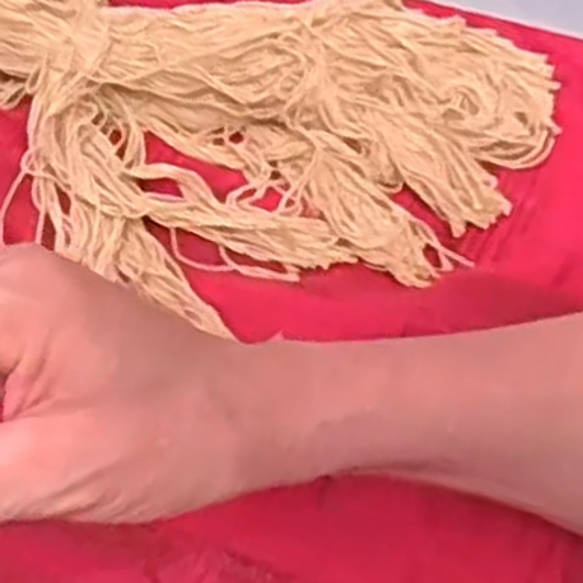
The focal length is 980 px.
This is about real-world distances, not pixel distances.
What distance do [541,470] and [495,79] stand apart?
0.257 metres

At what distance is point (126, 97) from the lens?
0.538 m

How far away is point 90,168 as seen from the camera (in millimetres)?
513

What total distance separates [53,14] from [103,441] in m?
0.336

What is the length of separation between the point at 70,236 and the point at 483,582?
26.3 centimetres

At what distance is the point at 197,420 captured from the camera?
0.949ft

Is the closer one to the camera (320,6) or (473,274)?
(473,274)

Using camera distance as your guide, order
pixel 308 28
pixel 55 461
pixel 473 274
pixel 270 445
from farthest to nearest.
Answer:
pixel 308 28
pixel 473 274
pixel 270 445
pixel 55 461

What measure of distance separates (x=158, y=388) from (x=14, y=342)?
4.3cm

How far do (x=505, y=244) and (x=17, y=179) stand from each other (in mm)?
258

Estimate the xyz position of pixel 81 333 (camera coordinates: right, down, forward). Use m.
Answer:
(-0.059, 0.012, 0.275)

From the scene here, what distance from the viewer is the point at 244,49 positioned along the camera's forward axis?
1.714 ft

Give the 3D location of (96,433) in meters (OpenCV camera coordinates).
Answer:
(-0.055, 0.040, 0.276)

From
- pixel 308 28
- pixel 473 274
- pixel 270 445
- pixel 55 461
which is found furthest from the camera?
pixel 308 28

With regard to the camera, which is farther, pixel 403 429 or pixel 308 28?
pixel 308 28

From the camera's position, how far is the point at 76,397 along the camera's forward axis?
27.5 cm

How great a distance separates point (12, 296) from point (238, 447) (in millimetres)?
80

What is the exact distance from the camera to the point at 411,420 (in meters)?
0.325

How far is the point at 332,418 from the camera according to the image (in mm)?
313

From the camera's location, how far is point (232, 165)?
0.526 metres

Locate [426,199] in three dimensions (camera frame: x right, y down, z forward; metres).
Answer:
(0.069, -0.047, 0.502)

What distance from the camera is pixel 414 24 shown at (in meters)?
0.546

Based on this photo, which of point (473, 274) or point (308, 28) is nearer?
point (473, 274)
